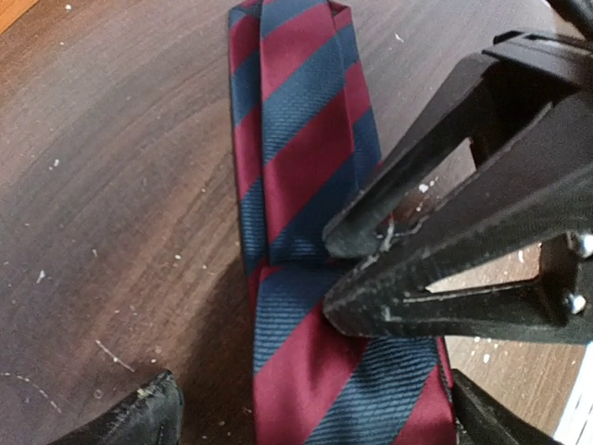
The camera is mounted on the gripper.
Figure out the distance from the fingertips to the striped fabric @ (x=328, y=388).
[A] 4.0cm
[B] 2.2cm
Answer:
[B] 2.2cm
